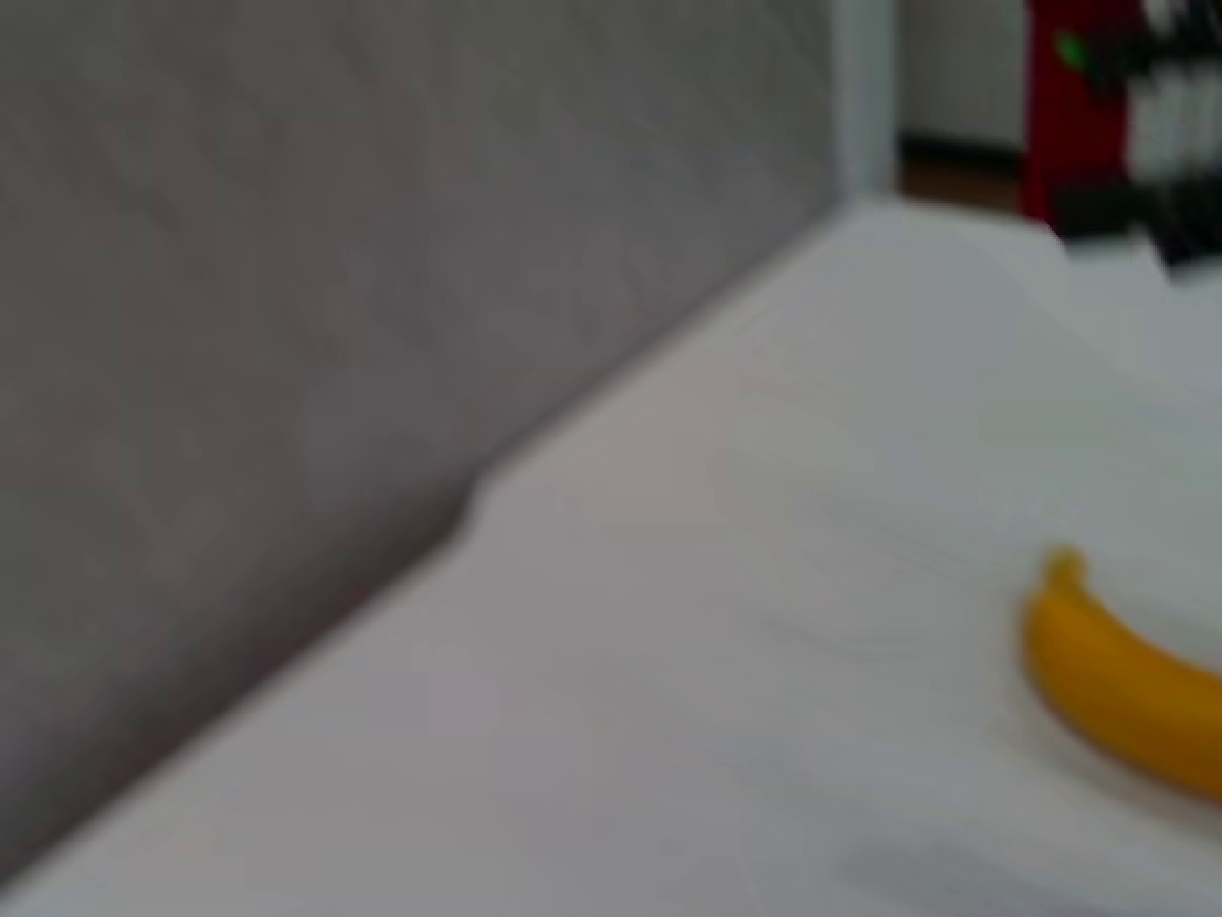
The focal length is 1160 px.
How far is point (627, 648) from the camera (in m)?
0.511
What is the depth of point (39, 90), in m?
0.388
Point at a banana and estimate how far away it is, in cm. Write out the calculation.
Location: (1135, 698)
Edges: (1086, 736), (1161, 650)
Size in pixels = sqrt((1161 - 1086)**2 + (736 - 650)**2) = 114 px
True size ~ 4.3 cm
Distance from the camera = focal length * true size / size in pixels = 1160 * 4.3 / 114 = 43.8 cm
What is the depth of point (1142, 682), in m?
0.424
